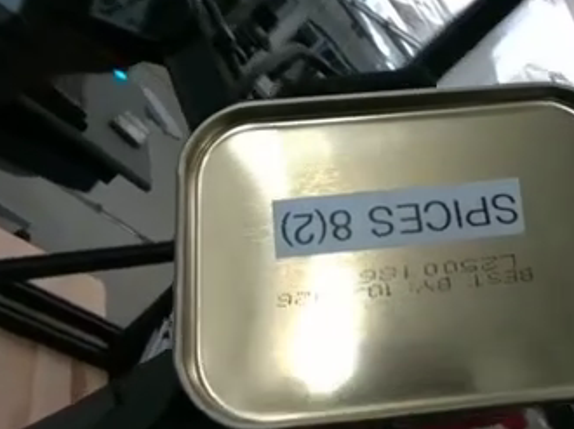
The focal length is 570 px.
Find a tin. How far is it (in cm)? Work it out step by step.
Position in the image: (420, 277)
Edge pixels: (398, 93), (435, 418)
Apparent size = sqrt((435 - 398)**2 + (418 - 93)**2) = 327 px
Actual size ~ 4.3 cm
Depth = focal length * actual size / apparent size = 570 * 4.3 / 327 = 7.5 cm
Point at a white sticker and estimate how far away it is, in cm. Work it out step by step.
Position in the image: (362, 221)
Edge pixels: (273, 229), (520, 205)
Apparent size = sqrt((520 - 273)**2 + (229 - 205)**2) = 248 px
Actual size ~ 3.3 cm
Depth = focal length * actual size / apparent size = 570 * 3.3 / 248 = 7.6 cm
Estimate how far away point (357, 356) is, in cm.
6.7
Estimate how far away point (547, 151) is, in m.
0.08
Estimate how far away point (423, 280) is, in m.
0.07
